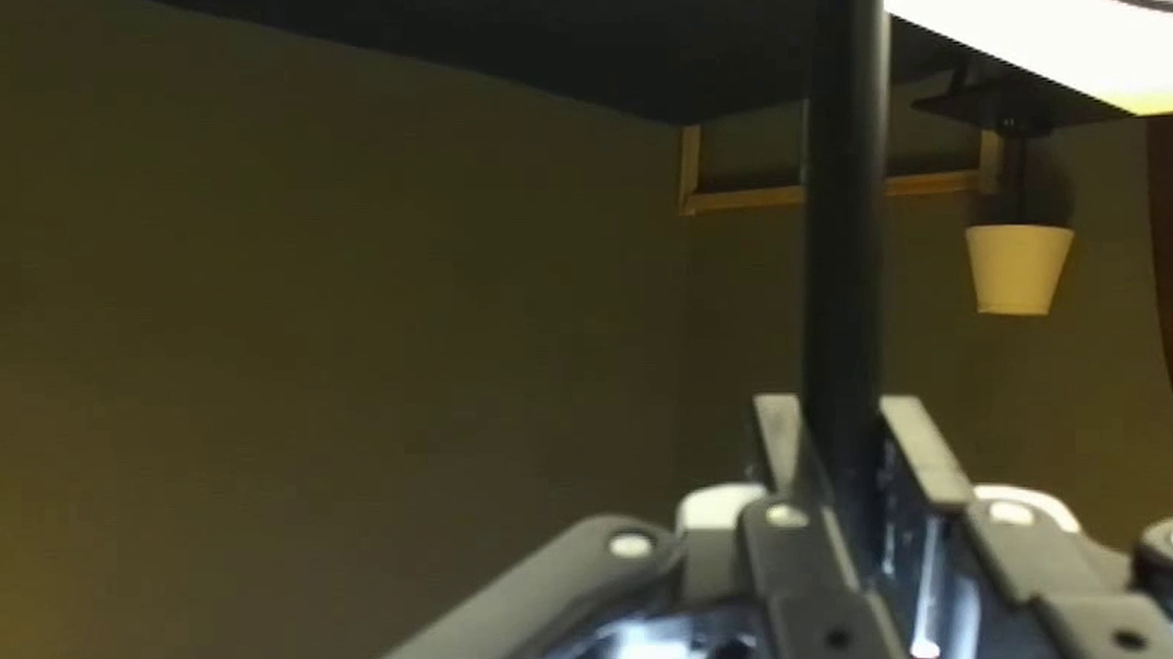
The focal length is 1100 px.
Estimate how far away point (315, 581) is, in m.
2.668
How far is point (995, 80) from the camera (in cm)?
232.4
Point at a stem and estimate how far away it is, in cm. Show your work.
Position in the image: (845, 195)
Endpoints: (807, 158), (886, 160)
Size in pixels = √((886 - 807)² + (160 - 158)²) = 79 px
Actual size ≈ 1.2 cm
Depth = focal length × actual size / size in pixels = 1100 × 1.2 / 79 = 16.7 cm
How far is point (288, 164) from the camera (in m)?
2.563
